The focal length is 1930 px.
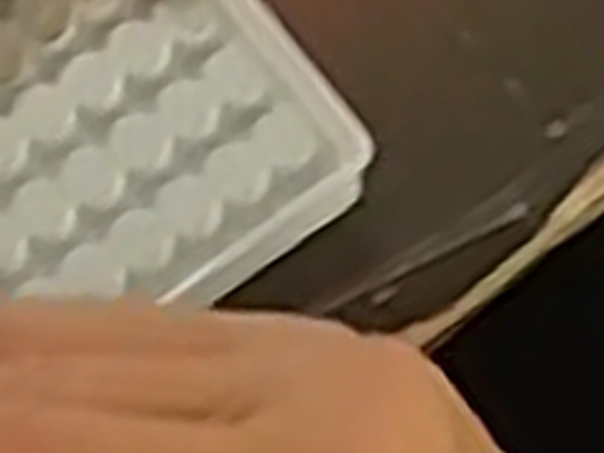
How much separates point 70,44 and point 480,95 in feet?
0.291

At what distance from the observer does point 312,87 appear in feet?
1.242

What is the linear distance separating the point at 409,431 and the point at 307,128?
0.139m

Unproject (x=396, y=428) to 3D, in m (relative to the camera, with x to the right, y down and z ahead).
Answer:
(0.012, 0.026, 0.247)

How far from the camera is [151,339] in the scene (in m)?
0.261

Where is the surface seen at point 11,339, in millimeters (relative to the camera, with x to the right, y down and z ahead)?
(-40, 16, 264)

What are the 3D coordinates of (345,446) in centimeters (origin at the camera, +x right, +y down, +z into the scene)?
(0.5, 2.7, 24.2)

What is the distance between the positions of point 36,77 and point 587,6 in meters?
0.121

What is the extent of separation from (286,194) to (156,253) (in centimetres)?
2.8

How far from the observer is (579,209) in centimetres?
40.6

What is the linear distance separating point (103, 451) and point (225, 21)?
0.165 metres

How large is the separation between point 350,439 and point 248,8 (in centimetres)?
15.6

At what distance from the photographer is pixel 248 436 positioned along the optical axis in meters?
0.239

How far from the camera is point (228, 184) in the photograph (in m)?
0.375

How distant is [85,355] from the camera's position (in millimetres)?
255

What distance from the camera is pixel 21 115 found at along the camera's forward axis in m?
0.374

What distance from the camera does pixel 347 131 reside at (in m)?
0.376

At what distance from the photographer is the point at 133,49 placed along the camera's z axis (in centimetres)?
38.0
